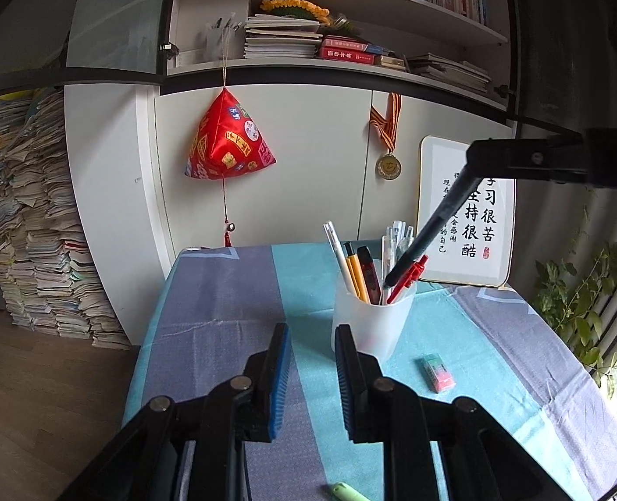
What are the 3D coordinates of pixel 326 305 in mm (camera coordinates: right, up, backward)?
(23, -72, -350)

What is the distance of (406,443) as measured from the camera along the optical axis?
1.90 inches

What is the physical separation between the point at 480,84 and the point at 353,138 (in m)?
0.580

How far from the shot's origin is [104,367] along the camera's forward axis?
732 millimetres

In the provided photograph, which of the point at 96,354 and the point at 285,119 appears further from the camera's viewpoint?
the point at 96,354

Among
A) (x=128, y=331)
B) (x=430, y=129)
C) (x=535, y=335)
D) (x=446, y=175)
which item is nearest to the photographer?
(x=535, y=335)

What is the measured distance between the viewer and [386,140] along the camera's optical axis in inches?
23.97

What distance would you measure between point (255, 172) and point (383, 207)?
1.159 ft

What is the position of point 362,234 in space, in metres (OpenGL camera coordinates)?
(0.153, 0.045, -0.750)

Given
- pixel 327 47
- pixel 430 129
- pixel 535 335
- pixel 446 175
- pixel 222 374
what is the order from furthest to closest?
1. pixel 430 129
2. pixel 327 47
3. pixel 446 175
4. pixel 535 335
5. pixel 222 374

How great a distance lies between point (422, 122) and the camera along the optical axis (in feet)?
2.002

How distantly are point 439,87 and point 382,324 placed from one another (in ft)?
2.268

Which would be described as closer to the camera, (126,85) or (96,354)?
(126,85)

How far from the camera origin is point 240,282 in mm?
389

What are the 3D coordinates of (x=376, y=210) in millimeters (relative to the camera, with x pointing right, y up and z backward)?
(185, 112, -719)

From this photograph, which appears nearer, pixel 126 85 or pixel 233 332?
pixel 233 332

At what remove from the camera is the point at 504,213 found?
0.374 meters

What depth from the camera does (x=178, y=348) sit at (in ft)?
0.877

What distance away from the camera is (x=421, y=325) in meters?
0.317

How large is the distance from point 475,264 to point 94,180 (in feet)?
2.739

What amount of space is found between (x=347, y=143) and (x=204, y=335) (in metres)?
0.533

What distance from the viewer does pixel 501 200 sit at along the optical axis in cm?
37.3

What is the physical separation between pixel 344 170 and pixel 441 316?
0.443m
